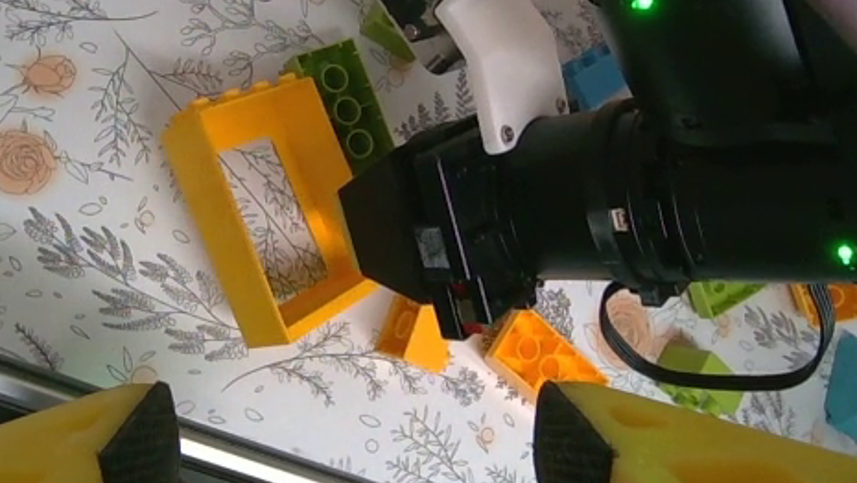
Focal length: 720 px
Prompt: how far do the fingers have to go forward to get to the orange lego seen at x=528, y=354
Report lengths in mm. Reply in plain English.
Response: Moving straight along its axis, the tool tip reaches the level of the orange lego seen at x=528, y=354 after 203 mm.

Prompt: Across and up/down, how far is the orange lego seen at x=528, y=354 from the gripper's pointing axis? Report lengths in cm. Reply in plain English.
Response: The in-plane displacement from the gripper axis to the orange lego seen at x=528, y=354 amounts to 8.8 cm to the right and 17.0 cm down.

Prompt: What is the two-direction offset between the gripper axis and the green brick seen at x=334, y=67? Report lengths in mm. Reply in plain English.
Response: To center the green brick seen at x=334, y=67 on the tool axis, the gripper moves 7 mm to the left and 37 mm down.

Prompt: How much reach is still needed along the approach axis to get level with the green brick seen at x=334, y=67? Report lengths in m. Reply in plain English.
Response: Along where the gripper points, the separation between its tips and the green brick seen at x=334, y=67 is 0.245 m.

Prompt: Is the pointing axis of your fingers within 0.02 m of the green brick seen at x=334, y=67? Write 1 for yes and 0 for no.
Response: 0

